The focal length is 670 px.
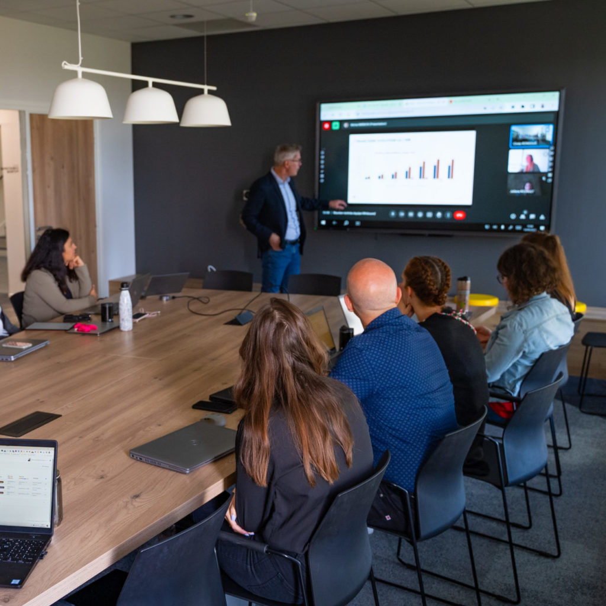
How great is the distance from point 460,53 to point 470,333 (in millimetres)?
3766

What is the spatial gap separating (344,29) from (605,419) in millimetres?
3945

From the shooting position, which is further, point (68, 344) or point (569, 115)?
point (569, 115)

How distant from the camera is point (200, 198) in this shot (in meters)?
6.95

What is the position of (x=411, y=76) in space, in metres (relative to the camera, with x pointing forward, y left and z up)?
(5.85, -0.95, 1.98)

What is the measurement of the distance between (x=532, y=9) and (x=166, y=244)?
13.7ft

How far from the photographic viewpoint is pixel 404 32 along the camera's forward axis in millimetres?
5805

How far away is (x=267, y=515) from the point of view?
179 cm

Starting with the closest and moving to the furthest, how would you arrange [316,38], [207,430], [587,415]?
[207,430] → [587,415] → [316,38]

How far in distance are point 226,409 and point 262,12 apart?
4.30m

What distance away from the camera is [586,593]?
2.63m

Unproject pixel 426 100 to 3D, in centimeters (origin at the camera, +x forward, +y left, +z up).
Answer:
(573, -106, 173)

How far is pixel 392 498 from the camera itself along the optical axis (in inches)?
88.7

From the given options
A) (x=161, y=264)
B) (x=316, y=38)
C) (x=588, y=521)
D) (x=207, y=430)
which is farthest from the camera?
(x=161, y=264)

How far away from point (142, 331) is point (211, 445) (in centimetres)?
167

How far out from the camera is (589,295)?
18.1 ft

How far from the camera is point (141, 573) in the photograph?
1447 millimetres

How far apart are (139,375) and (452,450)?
1.33m

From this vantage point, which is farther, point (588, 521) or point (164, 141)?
point (164, 141)

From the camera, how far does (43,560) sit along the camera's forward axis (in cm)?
144

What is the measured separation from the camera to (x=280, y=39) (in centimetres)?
630

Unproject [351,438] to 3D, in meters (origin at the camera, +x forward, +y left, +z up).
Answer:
(1.79, -0.13, -0.36)
